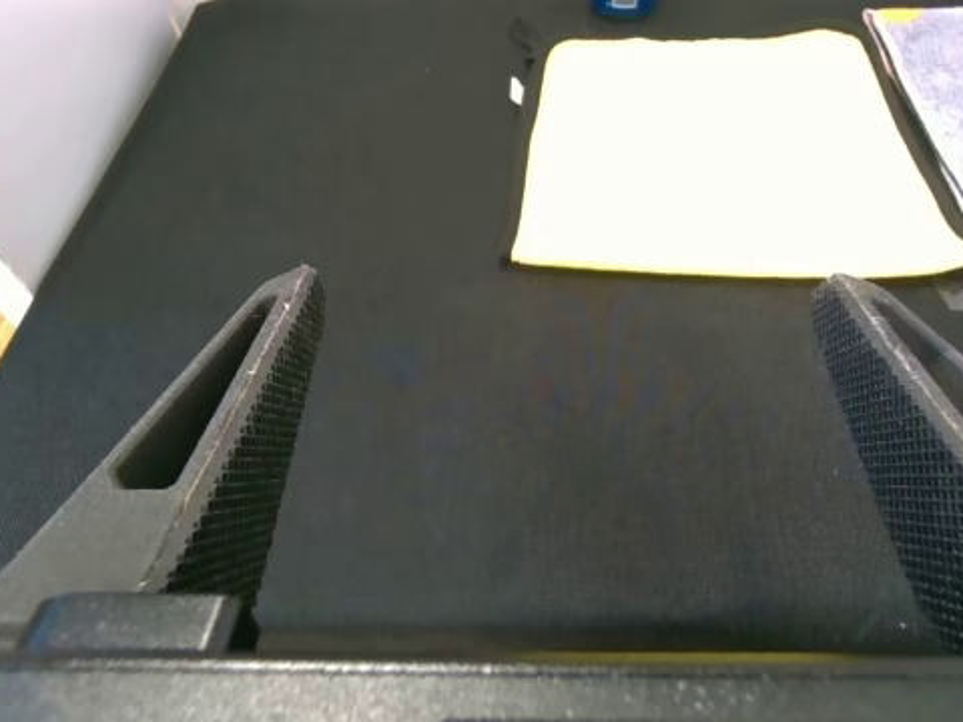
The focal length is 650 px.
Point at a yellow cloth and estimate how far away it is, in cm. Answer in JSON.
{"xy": [719, 167], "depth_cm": 48.5}
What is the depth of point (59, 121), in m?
0.46
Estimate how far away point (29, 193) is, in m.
0.43
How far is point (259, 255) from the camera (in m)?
0.43
